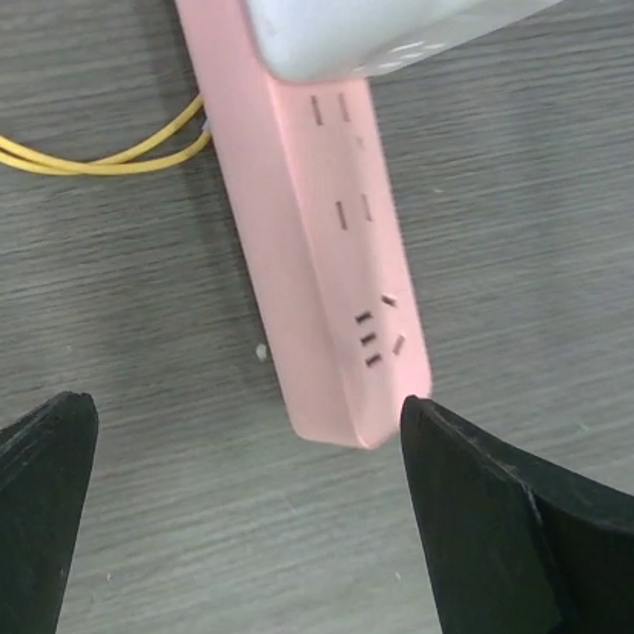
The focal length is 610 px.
Operator: How far is the pink plastic power strip at (x=298, y=146) in front of your fingers, counting only the direction they point? Roughly is fine.
Robot: 6 centimetres
Operator: How far away is the white power strip at (x=326, y=23) from the hand's fingertips? Roughly is fine.
Robot: 9 centimetres
Operator: Should you shift left or right to be lined up with the pink plastic power strip at (x=298, y=146)?
Robot: right
